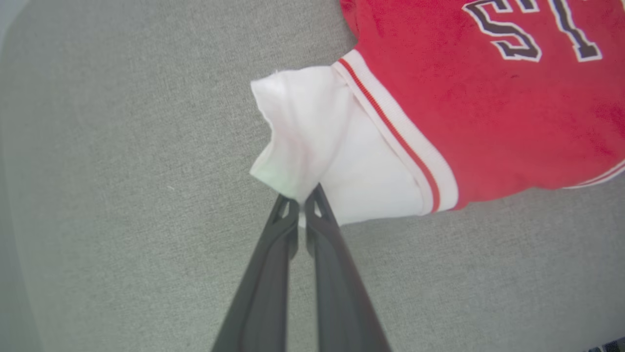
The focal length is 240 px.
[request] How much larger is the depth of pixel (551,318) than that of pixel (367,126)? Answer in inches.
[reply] 1.5
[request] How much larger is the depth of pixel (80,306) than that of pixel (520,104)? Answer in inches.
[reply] 2.3
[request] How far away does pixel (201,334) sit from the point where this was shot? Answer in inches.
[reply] 7.4
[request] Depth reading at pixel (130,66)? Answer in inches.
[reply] 8.2
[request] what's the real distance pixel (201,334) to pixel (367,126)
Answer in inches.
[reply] 8.1
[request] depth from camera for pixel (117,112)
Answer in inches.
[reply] 8.1
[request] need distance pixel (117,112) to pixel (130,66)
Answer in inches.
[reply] 1.7
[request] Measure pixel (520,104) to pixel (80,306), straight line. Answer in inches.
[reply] 14.8
